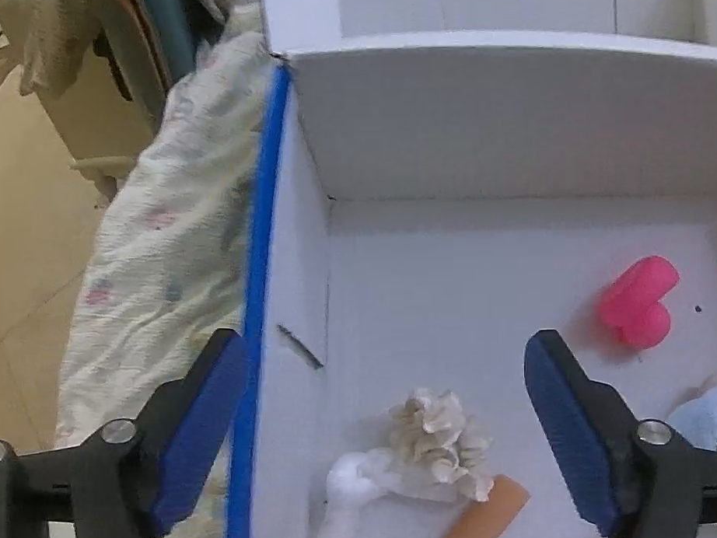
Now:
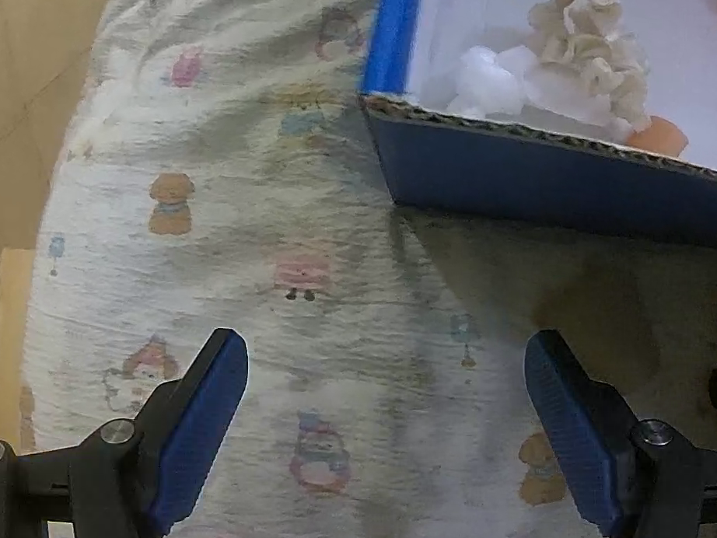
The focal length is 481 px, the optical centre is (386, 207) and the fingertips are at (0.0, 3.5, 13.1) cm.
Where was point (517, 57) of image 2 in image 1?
[379, 457]
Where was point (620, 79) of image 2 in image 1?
[458, 475]
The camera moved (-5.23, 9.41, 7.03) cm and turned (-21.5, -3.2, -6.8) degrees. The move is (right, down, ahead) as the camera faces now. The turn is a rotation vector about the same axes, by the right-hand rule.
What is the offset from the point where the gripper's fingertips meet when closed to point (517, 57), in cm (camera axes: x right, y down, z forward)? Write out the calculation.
In image 1: (379, 457)
Lens distortion: too large to triangulate
Depth ≈ 17.0 cm
Right of the camera ≈ 4.9 cm
Down from the camera ≈ -5.6 cm
From the fingertips = (right, down, depth) − fingertips = (4.9, -5.6, 17.0) − (0.0, 3.5, 13.1) = (4.9, -9.1, 3.9) cm
Between the fingers? no
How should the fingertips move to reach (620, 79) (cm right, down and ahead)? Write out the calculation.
In image 1: (458, 475)
Lens distortion: too large to triangulate
Depth ≈ 16.3 cm
Right of the camera ≈ 8.9 cm
Down from the camera ≈ -4.9 cm
From the fingertips = (right, down, depth) − fingertips = (8.9, -4.9, 16.3) − (0.0, 3.5, 13.1) = (8.9, -8.4, 3.2) cm
Between the fingers? no
